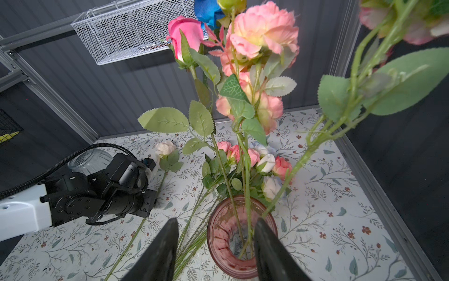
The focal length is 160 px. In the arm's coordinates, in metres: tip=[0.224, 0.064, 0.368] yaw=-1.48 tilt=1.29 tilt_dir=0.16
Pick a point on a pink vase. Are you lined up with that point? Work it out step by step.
Pink vase: pixel (223, 237)
Where the gripper would land if lowered vertically: (242, 273)
Offset right in the image: about -0.026 m
Offset up in the image: about 0.045 m
Image right, in the arm's axes = (cos(yaw), sin(yaw)) = (cos(-1.48), sin(-1.48)) = (0.091, -0.996)
Image up, in the arm's axes = (-sin(yaw), cos(yaw)) = (0.996, 0.091)
Move = offset right * image right + offset up * image up = -0.026 * (0.091, -0.996) + 0.045 * (0.996, 0.091) = (0.042, 0.030) m
Target = tip + move = (0.224, 0.064) + (0.042, 0.030) = (0.266, 0.094) m
Distance to move = sqrt(0.042^2 + 0.030^2) = 0.052 m
Lined up (within 0.02 m)? 0.052 >= 0.02, so no
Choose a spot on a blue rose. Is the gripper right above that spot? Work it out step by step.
Blue rose: pixel (208, 11)
Where the gripper would land if lowered vertically: (242, 273)
Offset right in the image: about 0.010 m (as if seen from straight overhead; perspective puts the point's pixel left of the landing spot)
Offset up in the image: about 0.197 m
Image right, in the arm's axes = (cos(yaw), sin(yaw)) = (cos(-1.48), sin(-1.48)) = (0.091, -0.996)
Image up, in the arm's axes = (-sin(yaw), cos(yaw)) = (0.996, 0.091)
Move = offset right * image right + offset up * image up = 0.010 * (0.091, -0.996) + 0.197 * (0.996, 0.091) = (0.197, 0.008) m
Target = tip + move = (0.224, 0.064) + (0.197, 0.008) = (0.421, 0.072) m
Distance to move = sqrt(0.197^2 + 0.008^2) = 0.197 m
Lined up (within 0.02 m)? 0.197 >= 0.02, so no
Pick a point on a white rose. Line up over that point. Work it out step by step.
White rose: pixel (269, 159)
Where the gripper would land if lowered vertically: (242, 273)
Offset right in the image: about 0.097 m
Offset up in the image: about 0.262 m
Image right, in the arm's axes = (cos(yaw), sin(yaw)) = (cos(-1.48), sin(-1.48)) = (0.091, -0.996)
Image up, in the arm's axes = (-sin(yaw), cos(yaw)) = (0.996, 0.091)
Move = offset right * image right + offset up * image up = 0.097 * (0.091, -0.996) + 0.262 * (0.996, 0.091) = (0.270, -0.073) m
Target = tip + move = (0.224, 0.064) + (0.270, -0.073) = (0.494, -0.009) m
Distance to move = sqrt(0.270^2 + (-0.073)^2) = 0.280 m
Already lined up (within 0.02 m)? 0.280 >= 0.02, so no
